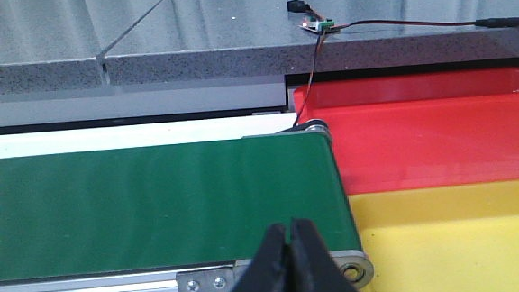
Closer to the jaws, the green conveyor belt or is it the yellow tray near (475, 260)? Answer: the green conveyor belt
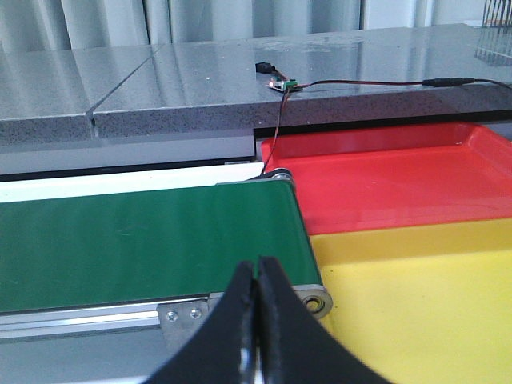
Closer to the jaws, the yellow tray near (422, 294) or is it the green conveyor belt? Answer: the green conveyor belt
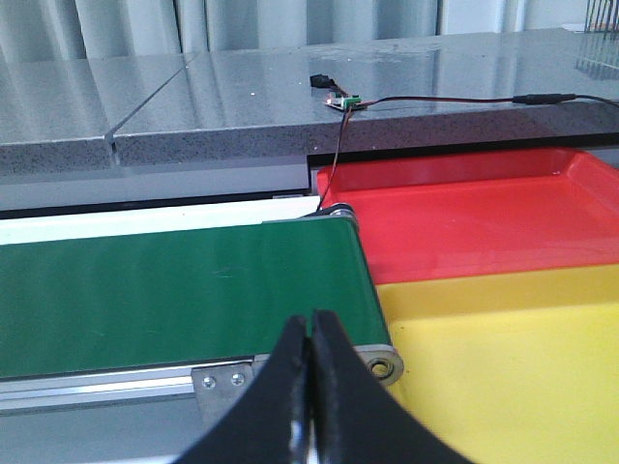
Closer to the jaws, the green conveyor belt or is it the yellow tray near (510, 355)? Answer: the green conveyor belt
